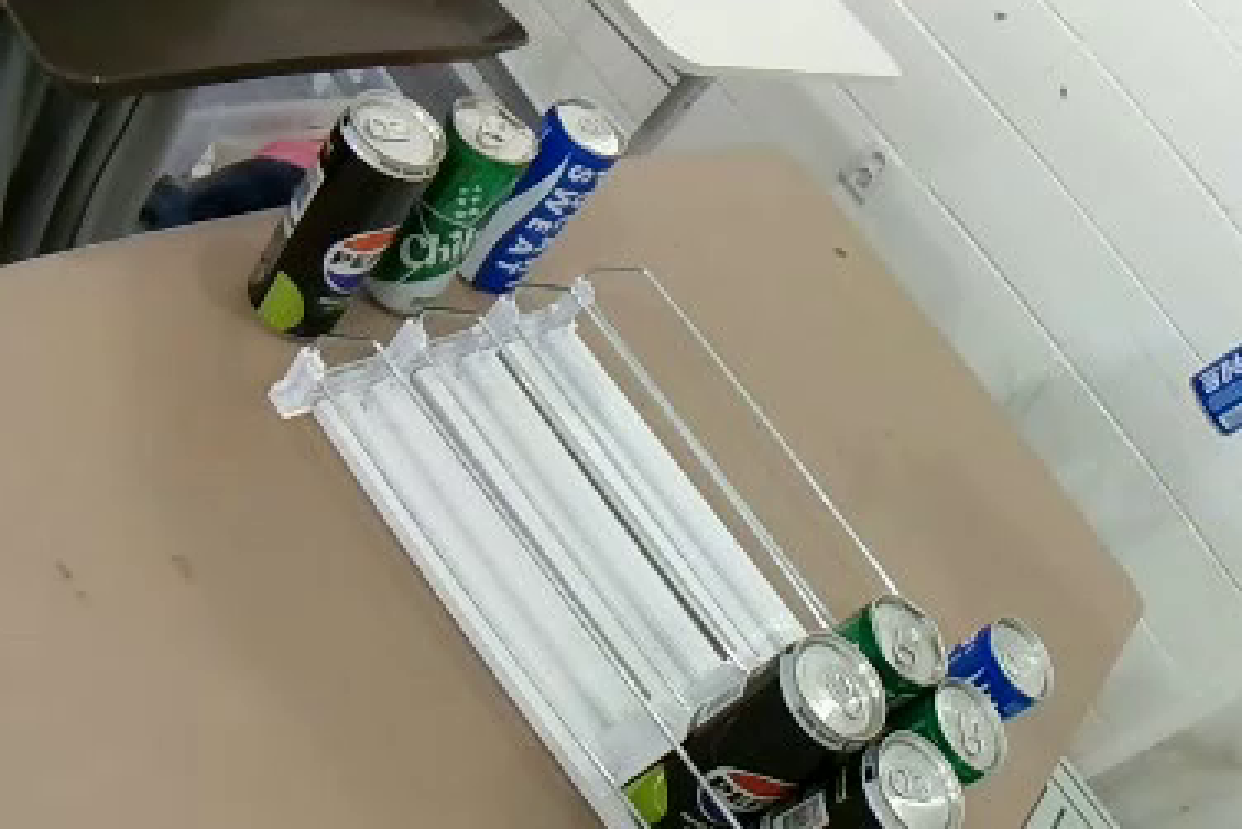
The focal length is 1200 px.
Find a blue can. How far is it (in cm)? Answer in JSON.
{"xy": [1002, 658], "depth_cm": 63.4}
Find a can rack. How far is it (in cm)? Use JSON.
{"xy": [576, 546], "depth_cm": 66.2}
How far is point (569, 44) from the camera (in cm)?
237.5
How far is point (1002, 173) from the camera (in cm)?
201.8
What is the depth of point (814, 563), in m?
0.812
